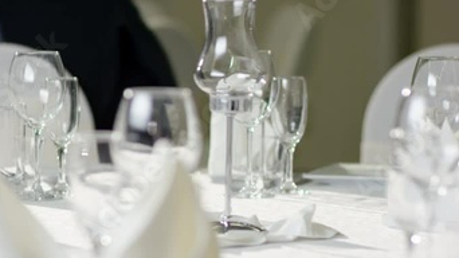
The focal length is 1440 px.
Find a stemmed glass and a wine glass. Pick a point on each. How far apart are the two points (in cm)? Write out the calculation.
Stemmed glass: at (36, 100), depth: about 189.3 cm
Wine glass: at (428, 171), depth: about 138.8 cm
Offset in the image plane: about 43.3 cm
Depth offset = 189.3 - 138.8 = 50.5 cm
Distance = sqrt(offset in the image plane^2 + depth offset^2) = sqrt(43.3^2 + 50.5^2) = 66.5 cm
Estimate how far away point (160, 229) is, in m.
1.276
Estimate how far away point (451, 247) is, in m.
1.321
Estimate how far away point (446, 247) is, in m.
1.324
